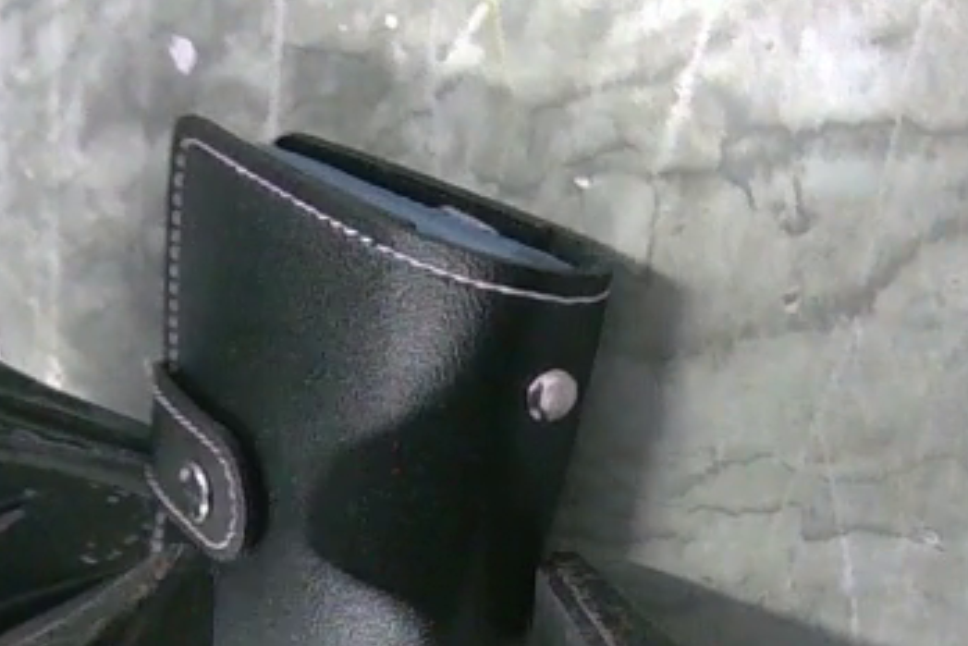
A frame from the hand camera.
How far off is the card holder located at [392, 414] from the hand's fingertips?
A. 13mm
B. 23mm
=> B
